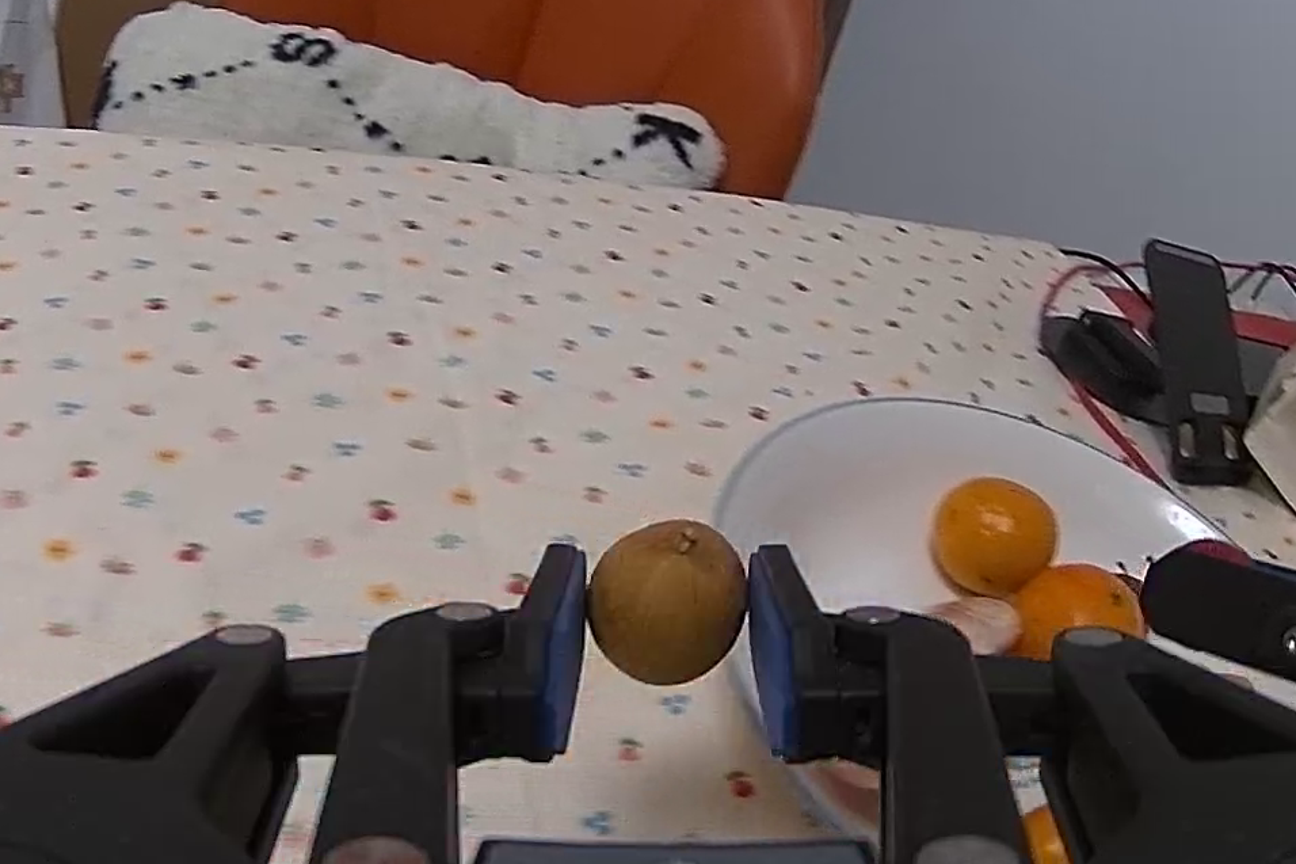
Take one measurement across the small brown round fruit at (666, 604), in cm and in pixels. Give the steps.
Real size ≈ 2.5 cm
Endpoints: (666, 521), (666, 685)
Size in the image = 685 - 521 = 164 px
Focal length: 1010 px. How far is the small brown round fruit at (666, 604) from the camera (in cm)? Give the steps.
Distance = focal length * real size / size in the image = 1010 * 2.5 / 164 = 15.4 cm
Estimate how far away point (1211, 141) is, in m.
1.03
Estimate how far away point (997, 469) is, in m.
0.32
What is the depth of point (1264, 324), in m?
0.62
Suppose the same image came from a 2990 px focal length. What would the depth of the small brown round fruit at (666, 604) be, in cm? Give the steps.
Distance = focal length * real size / size in the image = 2990 * 2.5 / 164 = 45.6 cm
